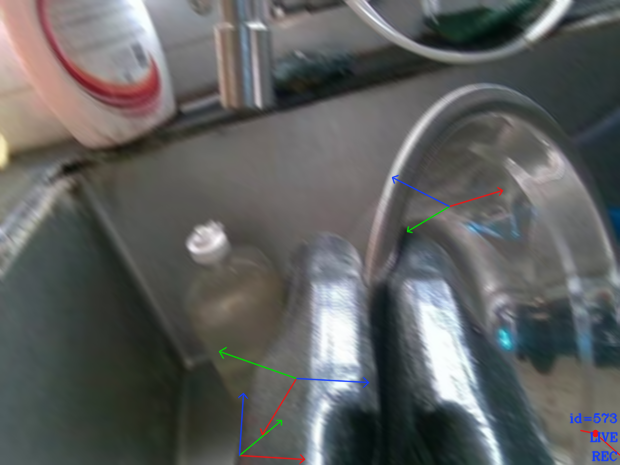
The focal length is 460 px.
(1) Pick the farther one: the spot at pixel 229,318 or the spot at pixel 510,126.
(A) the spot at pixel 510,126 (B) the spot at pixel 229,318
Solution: (B)
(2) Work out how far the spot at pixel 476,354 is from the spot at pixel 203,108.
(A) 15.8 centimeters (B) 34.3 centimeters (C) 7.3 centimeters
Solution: (B)
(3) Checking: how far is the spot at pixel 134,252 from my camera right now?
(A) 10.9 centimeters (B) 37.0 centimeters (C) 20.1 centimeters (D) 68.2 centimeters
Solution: (B)
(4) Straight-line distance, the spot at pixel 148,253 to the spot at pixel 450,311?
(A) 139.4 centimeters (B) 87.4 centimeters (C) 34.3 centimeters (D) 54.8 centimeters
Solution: (C)
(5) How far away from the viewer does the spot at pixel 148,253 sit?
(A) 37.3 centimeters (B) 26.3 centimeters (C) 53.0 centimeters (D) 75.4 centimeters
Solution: (A)
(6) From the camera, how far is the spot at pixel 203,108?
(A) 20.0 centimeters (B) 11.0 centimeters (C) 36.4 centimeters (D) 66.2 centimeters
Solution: (C)
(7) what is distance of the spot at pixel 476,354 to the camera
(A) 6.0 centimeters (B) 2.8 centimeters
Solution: (A)
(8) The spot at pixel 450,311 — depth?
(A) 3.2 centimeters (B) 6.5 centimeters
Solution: (B)
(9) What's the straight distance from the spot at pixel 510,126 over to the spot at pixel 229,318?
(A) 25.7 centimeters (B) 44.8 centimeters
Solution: (A)
